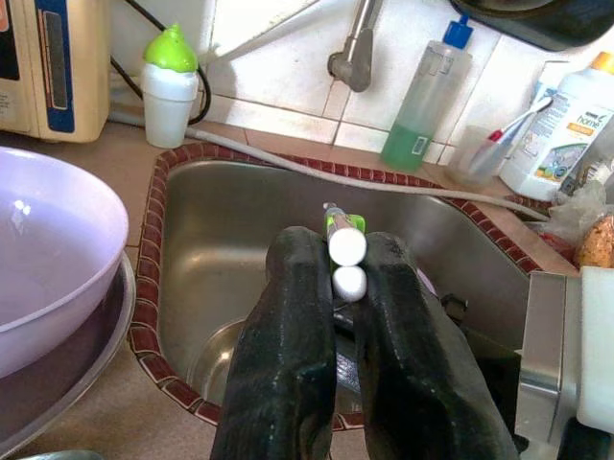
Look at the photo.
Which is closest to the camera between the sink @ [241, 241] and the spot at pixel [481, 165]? The sink @ [241, 241].
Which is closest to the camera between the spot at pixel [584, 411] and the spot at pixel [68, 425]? The spot at pixel [584, 411].
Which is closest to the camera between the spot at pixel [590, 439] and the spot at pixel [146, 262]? The spot at pixel [590, 439].
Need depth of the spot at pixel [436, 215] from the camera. 558 millimeters.
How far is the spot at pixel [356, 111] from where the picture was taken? 560 millimeters.
